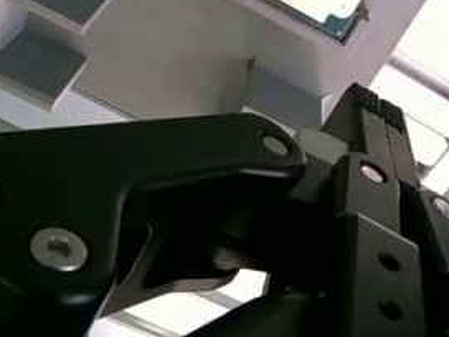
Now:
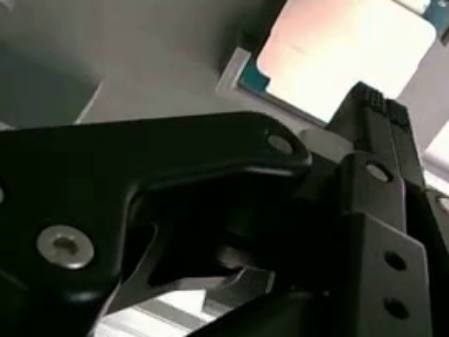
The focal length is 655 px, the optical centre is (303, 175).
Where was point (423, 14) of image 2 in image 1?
out of view
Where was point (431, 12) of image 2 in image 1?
out of view
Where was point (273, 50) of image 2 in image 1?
out of view
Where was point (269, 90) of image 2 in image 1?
out of view
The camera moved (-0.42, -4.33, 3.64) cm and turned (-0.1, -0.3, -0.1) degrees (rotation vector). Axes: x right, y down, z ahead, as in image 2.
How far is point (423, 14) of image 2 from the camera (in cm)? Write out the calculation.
Same point in image 1: out of view, so can't triangulate
Depth by eye ≈ 19.0 cm
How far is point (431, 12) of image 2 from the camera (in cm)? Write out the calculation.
Same point in image 1: out of view, so can't triangulate
Depth by eye ≈ 19.0 cm
